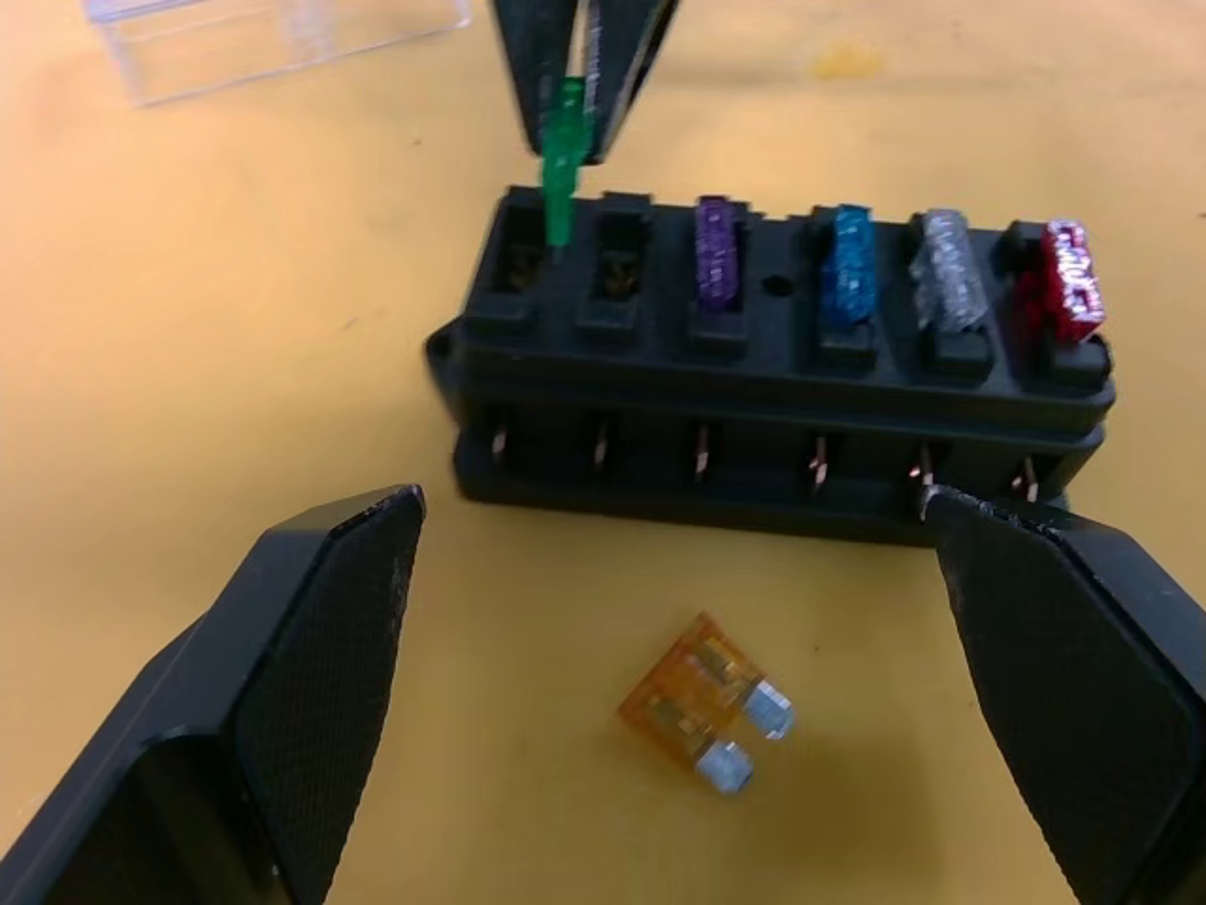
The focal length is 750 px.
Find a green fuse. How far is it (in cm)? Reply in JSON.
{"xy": [568, 131], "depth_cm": 10.0}
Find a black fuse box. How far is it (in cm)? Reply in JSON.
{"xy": [600, 394], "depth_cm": 10.6}
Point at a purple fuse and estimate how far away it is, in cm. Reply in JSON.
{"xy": [718, 278], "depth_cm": 10.3}
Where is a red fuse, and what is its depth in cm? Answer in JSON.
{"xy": [1061, 293], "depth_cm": 9.9}
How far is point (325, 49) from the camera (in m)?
0.203
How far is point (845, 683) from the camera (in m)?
0.104
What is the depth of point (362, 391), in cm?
13.6
